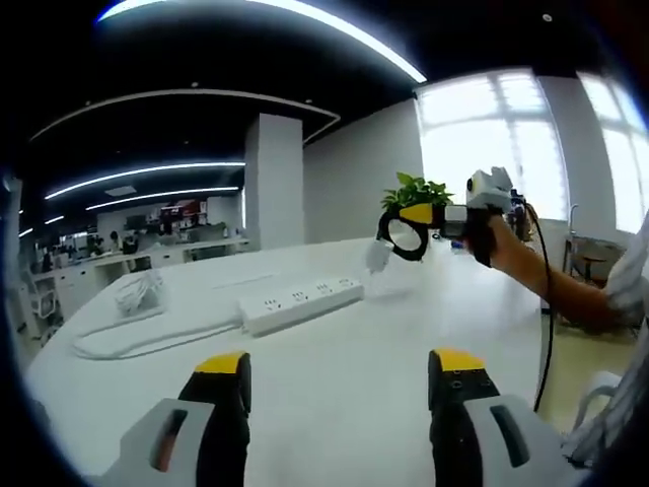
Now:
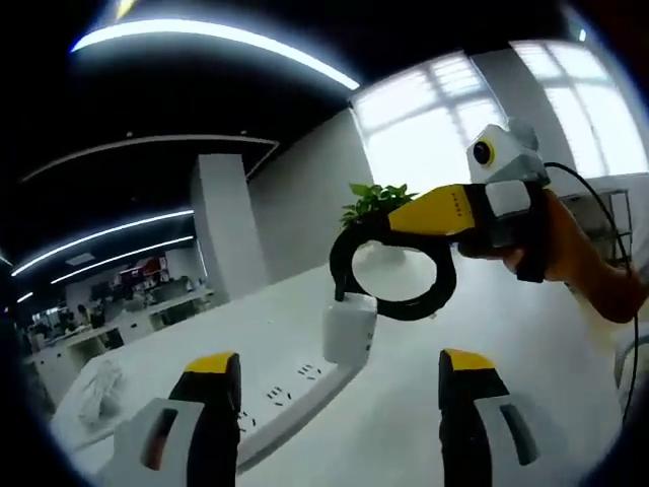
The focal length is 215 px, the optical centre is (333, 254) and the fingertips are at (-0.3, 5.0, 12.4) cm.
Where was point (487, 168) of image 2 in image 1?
[471, 194]
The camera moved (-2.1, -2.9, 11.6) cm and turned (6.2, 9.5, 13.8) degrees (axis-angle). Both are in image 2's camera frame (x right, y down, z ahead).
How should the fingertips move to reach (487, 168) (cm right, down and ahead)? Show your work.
In image 1: (471, 194)
Lens distortion: too large to triangulate
Estimated depth ~ 15.1 cm
Right of the camera ~ 14.3 cm
Down from the camera ~ -7.9 cm
From the fingertips = (right, down, depth) - fingertips = (14.3, -7.9, 15.1) - (-0.3, 5.0, 12.4) = (14.6, -12.9, 2.7) cm
Is that point where the fingertips would close? no
